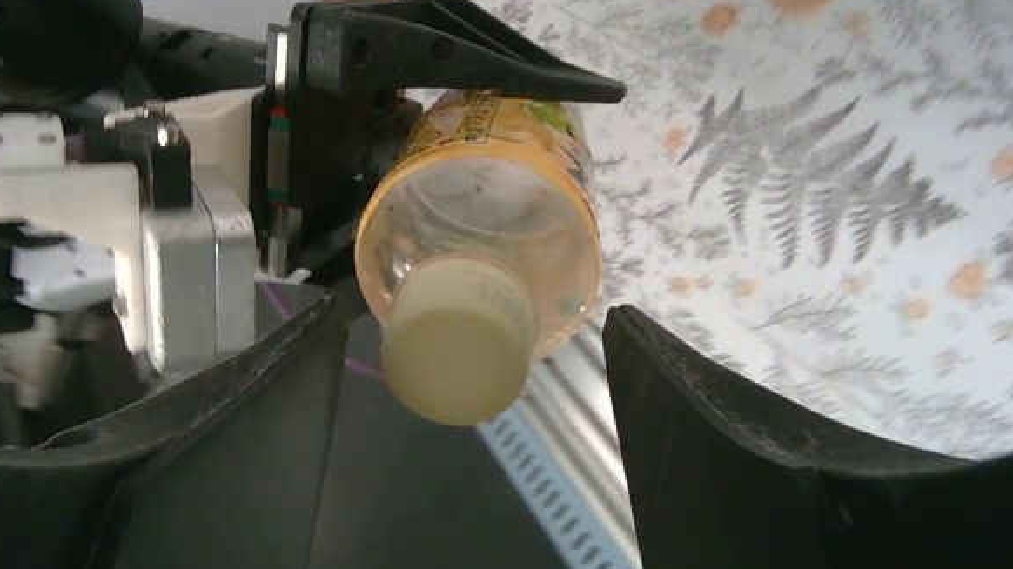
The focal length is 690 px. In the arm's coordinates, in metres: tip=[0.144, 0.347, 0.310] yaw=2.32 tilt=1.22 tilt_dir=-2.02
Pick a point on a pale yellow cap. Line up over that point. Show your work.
Pale yellow cap: at (460, 338)
Where the gripper would land: (472, 314)
Gap right in the image ≈ 0.006 m
Gap up in the image ≈ -0.005 m
Image right, in the arm's axes = (cos(yaw), sin(yaw)) = (cos(2.32), sin(2.32)) = (-0.681, 0.732)
Image up, in the arm's axes = (-sin(yaw), cos(yaw)) = (-0.732, -0.681)
Move = gap right · image right + gap up · image up = 0.006 · (-0.681, 0.732) + (-0.005) · (-0.732, -0.681) = (0.000, 0.008) m
Target = tip + move = (0.144, 0.347) + (0.000, 0.008) = (0.144, 0.355) m
Distance to move = √(0.000² + 0.008²) = 0.008 m
Already lined up (within 0.02 m)? 0.008 < 0.02, so yes
